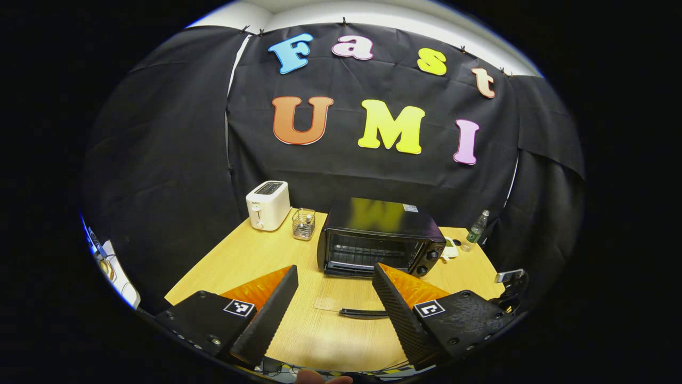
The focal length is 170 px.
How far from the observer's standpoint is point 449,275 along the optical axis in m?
0.441

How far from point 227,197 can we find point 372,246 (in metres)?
0.810

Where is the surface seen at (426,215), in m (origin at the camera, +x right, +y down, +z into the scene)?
(0.275, 0.071, 0.490)

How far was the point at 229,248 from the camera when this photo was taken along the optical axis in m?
0.480

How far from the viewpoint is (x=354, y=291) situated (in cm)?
40.8

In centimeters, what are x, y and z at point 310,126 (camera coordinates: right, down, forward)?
(-14.6, -39.1, 77.2)

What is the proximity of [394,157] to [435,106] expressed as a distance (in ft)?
1.412

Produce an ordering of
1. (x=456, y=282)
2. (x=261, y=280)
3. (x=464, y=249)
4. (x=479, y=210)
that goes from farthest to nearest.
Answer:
(x=479, y=210) > (x=464, y=249) > (x=456, y=282) > (x=261, y=280)

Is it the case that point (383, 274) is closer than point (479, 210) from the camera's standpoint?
Yes

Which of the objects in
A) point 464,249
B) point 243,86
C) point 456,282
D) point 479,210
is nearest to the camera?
point 456,282

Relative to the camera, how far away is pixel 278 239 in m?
0.588

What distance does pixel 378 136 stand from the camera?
0.808 meters

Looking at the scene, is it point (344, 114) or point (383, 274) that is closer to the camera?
point (383, 274)

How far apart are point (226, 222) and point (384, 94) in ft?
3.923

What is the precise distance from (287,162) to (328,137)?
0.824ft

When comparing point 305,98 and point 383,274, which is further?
point 305,98

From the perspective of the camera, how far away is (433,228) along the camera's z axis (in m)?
0.421

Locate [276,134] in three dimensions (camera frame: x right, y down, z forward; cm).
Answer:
(-32.1, -35.0, 76.9)

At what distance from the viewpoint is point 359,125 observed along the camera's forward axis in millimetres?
778

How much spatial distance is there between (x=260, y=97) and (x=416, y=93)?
83.4 cm

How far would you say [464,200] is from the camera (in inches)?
31.93

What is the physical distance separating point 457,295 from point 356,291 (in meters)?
0.416

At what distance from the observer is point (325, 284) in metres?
0.427
